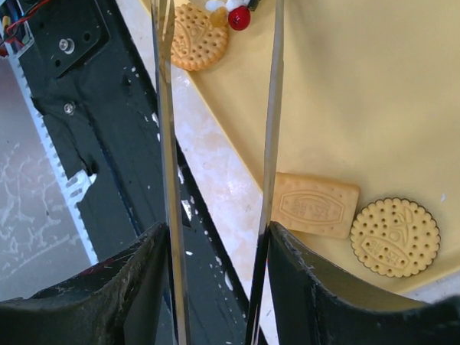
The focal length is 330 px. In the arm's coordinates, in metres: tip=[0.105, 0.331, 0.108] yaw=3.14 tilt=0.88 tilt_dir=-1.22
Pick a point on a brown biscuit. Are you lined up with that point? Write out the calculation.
Brown biscuit: at (394, 232)
Where the gripper would land if lowered vertically: (268, 206)
Gap right in the picture ≈ 0.078 m
Gap up in the picture ≈ -0.012 m
Picture right, in the arm's axes = (cos(yaw), sin(yaw)) = (cos(3.14), sin(3.14)) = (-1.000, 0.002)
Picture up, in the arm's axes = (-sin(yaw), cos(yaw)) = (-0.002, -1.000)
Move = gap right × picture right + gap up × picture up = 0.078 × (-1.000, 0.002) + (-0.012) × (-0.002, -1.000) = (-0.078, 0.012) m
Target = tip + move = (0.105, 0.331) + (-0.078, 0.012) = (0.027, 0.343) m
Length of the move = √((-0.078)² + 0.012²) = 0.079 m
Lined up (within 0.02 m)? 0.079 ≥ 0.02, so no
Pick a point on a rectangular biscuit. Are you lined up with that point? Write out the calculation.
Rectangular biscuit: at (315, 200)
Where the gripper would land if lowered vertically: (268, 206)
Gap right in the picture ≈ 0.032 m
Gap up in the picture ≈ 0.006 m
Picture right, in the arm's axes = (cos(yaw), sin(yaw)) = (cos(3.14), sin(3.14)) = (-1.000, 0.002)
Picture up, in the arm's axes = (-sin(yaw), cos(yaw)) = (-0.002, -1.000)
Move = gap right × picture right + gap up × picture up = 0.032 × (-1.000, 0.002) + 0.006 × (-0.002, -1.000) = (-0.032, -0.006) m
Target = tip + move = (0.105, 0.331) + (-0.032, -0.006) = (0.073, 0.325) m
Length of the move = √((-0.032)² + (-0.006)²) = 0.033 m
Lined up (within 0.02 m)? 0.033 ≥ 0.02, so no
